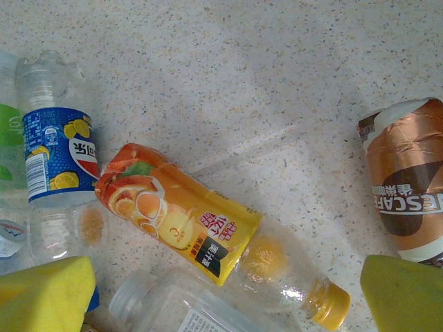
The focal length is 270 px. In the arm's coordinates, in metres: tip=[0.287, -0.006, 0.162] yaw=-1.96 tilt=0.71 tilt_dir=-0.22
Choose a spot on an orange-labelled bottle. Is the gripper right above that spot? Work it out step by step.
Orange-labelled bottle: at (201, 228)
Where the gripper would land: (244, 251)
Offset right in the picture ≈ -0.030 m
Offset up in the picture ≈ 0.015 m
Picture right, in the arm's axes = (cos(yaw), sin(yaw)) = (cos(-1.96), sin(-1.96)) = (-0.379, -0.925)
Picture up, in the arm's axes = (-sin(yaw), cos(yaw)) = (0.925, -0.379)
Move = offset right · picture right + offset up · picture up = -0.030 · (-0.379, -0.925) + 0.015 · (0.925, -0.379) = (0.025, 0.022) m
Target = tip + move = (0.287, -0.006) + (0.025, 0.022) = (0.312, 0.016) m
Length of the move = √(0.025² + 0.022²) = 0.033 m
Lined up (within 0.02 m)? 0.033 ≥ 0.02, so no
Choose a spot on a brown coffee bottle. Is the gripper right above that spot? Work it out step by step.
Brown coffee bottle: at (408, 187)
Where the gripper would land: (244, 251)
Offset right in the picture ≈ 0.110 m
Offset up in the picture ≈ 0.041 m
Picture right, in the arm's axes = (cos(yaw), sin(yaw)) = (cos(-1.96), sin(-1.96)) = (-0.379, -0.925)
Picture up, in the arm's axes = (-sin(yaw), cos(yaw)) = (0.925, -0.379)
Move = offset right · picture right + offset up · picture up = 0.110 · (-0.379, -0.925) + 0.041 · (0.925, -0.379) = (-0.004, -0.117) m
Target = tip + move = (0.287, -0.006) + (-0.004, -0.117) = (0.283, -0.123) m
Length of the move = √((-0.004)² + (-0.117)²) = 0.117 m
Lined up (within 0.02 m)? 0.117 ≥ 0.02, so no
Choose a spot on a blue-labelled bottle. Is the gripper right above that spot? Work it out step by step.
Blue-labelled bottle: at (58, 155)
Where the gripper would land: (244, 251)
Offset right in the picture ≈ -0.152 m
Offset up in the picture ≈ 0.076 m
Picture right, in the arm's axes = (cos(yaw), sin(yaw)) = (cos(-1.96), sin(-1.96)) = (-0.379, -0.925)
Picture up, in the arm's axes = (-sin(yaw), cos(yaw)) = (0.925, -0.379)
Move = offset right · picture right + offset up · picture up = -0.152 · (-0.379, -0.925) + 0.076 · (0.925, -0.379) = (0.128, 0.112) m
Target = tip + move = (0.287, -0.006) + (0.128, 0.112) = (0.415, 0.106) m
Length of the move = √(0.128² + 0.112²) = 0.170 m
Lined up (within 0.02 m)? 0.170 ≥ 0.02, so no
